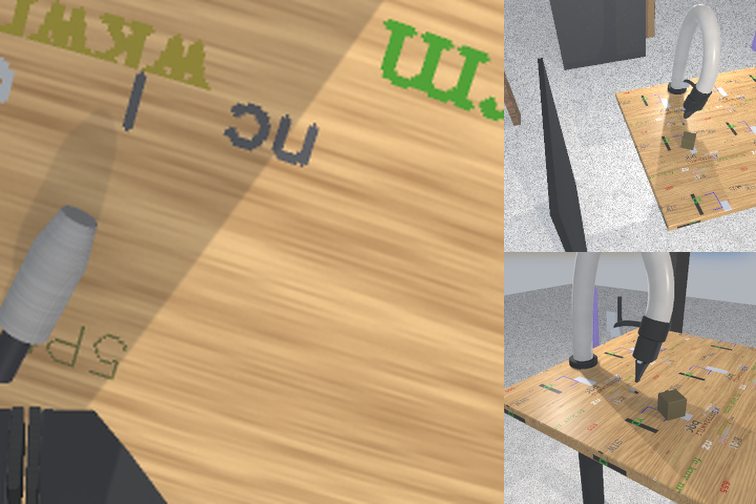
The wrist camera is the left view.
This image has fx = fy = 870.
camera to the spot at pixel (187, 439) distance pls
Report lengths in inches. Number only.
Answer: 5.9
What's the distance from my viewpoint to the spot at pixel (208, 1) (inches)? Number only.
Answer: 5.0
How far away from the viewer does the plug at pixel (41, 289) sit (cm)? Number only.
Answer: 13.2
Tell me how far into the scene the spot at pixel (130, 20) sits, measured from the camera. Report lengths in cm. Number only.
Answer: 12.8
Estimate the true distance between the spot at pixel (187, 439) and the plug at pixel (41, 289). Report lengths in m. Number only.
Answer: 0.039
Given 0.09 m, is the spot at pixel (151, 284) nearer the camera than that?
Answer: no
